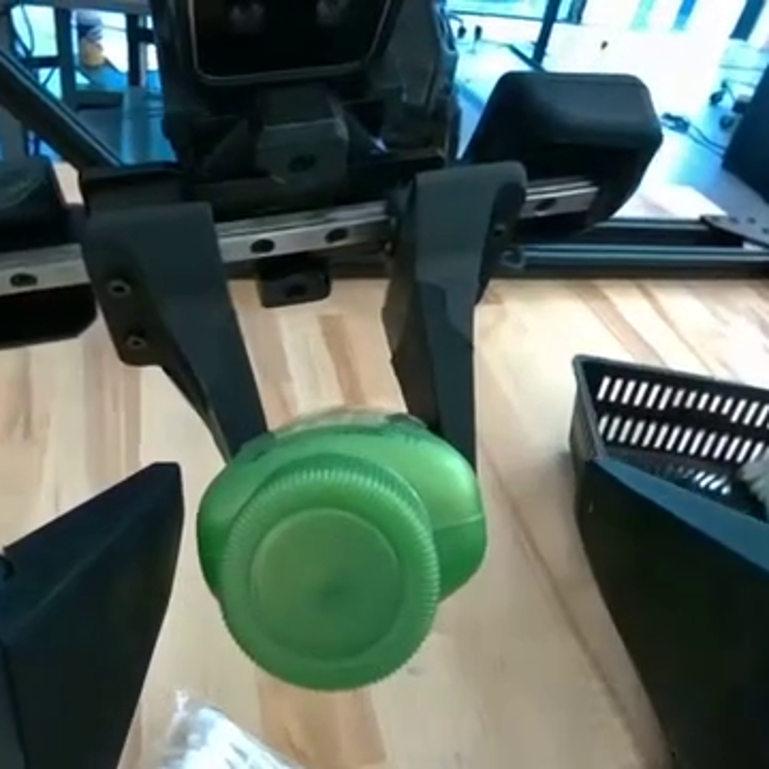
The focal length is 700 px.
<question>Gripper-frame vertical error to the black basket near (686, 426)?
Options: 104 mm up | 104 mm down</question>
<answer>104 mm down</answer>
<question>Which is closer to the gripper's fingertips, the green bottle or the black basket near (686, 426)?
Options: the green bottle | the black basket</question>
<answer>the green bottle</answer>
